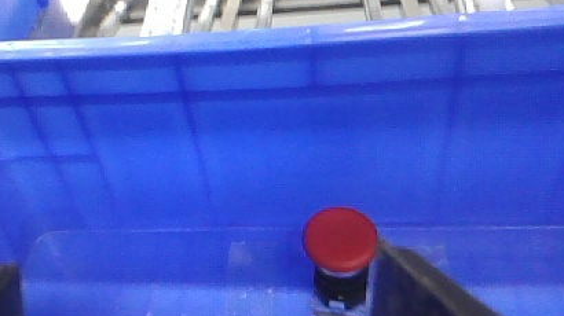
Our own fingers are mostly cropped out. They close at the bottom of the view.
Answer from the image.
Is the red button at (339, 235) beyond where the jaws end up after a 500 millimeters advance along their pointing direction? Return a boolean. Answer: false
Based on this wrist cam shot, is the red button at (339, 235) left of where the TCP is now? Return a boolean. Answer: false
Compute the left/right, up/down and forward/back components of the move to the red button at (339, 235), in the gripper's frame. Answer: 76 millimeters right; 109 millimeters down; 211 millimeters forward
